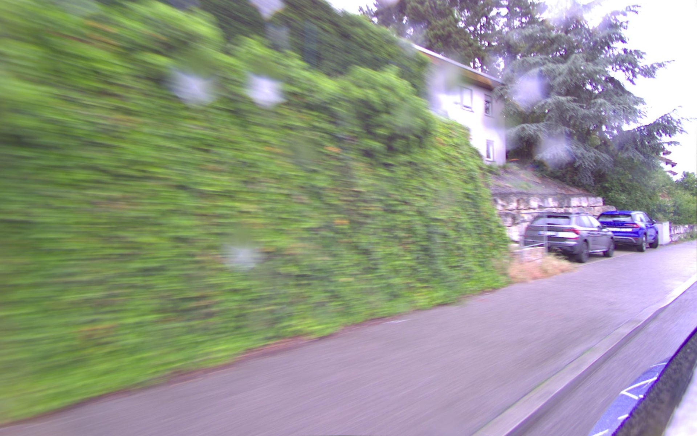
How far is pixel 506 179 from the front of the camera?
1588cm

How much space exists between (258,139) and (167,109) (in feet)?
3.63

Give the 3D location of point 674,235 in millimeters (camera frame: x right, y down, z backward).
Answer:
(18419, 1182, -20059)

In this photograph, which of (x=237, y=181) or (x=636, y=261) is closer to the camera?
(x=237, y=181)

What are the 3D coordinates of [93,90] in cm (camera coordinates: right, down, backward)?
(-242, -115, -349)

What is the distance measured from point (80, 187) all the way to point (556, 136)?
20.8 metres

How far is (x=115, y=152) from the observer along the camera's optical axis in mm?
3381

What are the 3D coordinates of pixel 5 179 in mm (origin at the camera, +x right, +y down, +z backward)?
(-2604, -253, -2776)

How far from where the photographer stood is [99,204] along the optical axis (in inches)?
128

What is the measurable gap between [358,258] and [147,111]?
120 inches

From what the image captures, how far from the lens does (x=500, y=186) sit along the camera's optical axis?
47.0 feet

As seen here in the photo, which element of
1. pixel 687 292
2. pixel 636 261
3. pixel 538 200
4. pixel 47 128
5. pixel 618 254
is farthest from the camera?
pixel 538 200

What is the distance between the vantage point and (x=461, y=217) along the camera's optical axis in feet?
23.2

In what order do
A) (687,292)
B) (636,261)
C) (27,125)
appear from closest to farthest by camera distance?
(27,125), (687,292), (636,261)

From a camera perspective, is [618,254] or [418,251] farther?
[618,254]

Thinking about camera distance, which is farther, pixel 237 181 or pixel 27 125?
pixel 237 181

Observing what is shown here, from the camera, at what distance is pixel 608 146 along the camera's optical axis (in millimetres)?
19565

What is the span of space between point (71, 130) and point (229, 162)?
57.5 inches

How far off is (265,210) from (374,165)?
2.26 metres

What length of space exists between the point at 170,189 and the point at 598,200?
21254mm

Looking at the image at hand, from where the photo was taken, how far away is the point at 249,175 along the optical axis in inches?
169

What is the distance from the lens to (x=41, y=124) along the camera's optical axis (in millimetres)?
3034

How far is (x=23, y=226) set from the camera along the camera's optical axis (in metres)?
2.84
